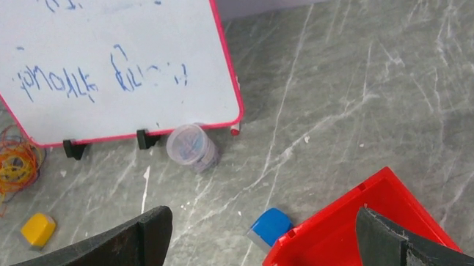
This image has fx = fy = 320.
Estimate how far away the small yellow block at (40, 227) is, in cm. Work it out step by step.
Physical size: about 4.9 cm
Opposite edges: (28, 242), (49, 217)
Size in the image = sqrt((49 - 28)^2 + (242 - 217)^2) = 33 px
Depth = focal length * physical size / size in the image = 320 * 4.9 / 33 = 47.5 cm
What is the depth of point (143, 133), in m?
0.485
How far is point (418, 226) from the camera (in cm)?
33.2
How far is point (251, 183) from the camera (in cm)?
45.5
